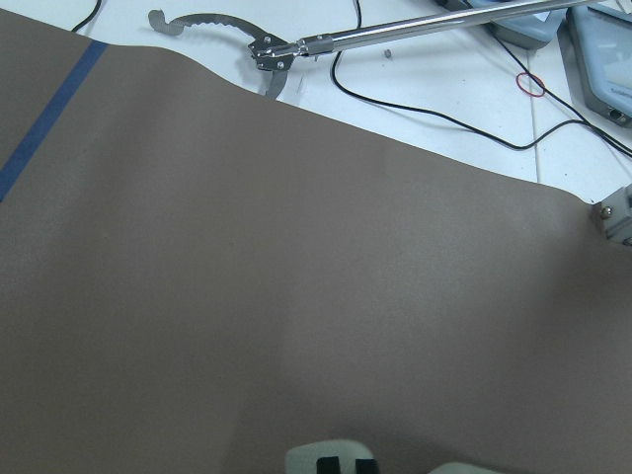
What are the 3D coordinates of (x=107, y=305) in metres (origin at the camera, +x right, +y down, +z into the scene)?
(-0.100, 0.032, 0.219)

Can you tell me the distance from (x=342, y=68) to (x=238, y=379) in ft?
1.271

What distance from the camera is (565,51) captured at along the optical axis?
641mm

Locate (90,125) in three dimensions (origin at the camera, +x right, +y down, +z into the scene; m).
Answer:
(-0.130, -0.066, 0.264)

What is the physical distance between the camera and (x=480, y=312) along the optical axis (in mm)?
272

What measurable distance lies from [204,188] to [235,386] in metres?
0.113

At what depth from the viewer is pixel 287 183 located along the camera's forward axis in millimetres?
280

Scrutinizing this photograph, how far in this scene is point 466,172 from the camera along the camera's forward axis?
1.066 ft

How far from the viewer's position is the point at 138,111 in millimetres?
278

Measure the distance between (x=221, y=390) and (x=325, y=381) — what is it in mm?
51

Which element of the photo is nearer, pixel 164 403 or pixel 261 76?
pixel 164 403

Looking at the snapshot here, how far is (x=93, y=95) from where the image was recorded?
27.5cm

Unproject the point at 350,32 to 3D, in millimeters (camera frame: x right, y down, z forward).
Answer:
(35, -217, 480)

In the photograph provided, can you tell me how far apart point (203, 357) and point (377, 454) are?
0.095m

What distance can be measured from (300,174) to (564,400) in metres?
0.201

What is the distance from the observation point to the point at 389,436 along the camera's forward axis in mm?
225

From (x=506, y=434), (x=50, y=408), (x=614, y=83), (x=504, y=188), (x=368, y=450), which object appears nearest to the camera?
(x=50, y=408)

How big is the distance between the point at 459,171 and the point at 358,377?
16.8cm

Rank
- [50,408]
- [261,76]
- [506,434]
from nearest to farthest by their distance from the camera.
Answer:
1. [50,408]
2. [506,434]
3. [261,76]

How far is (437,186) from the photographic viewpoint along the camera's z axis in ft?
1.022

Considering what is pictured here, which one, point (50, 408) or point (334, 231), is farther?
point (334, 231)

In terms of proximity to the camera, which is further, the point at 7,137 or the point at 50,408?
the point at 7,137

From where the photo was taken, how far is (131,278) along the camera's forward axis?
0.229m
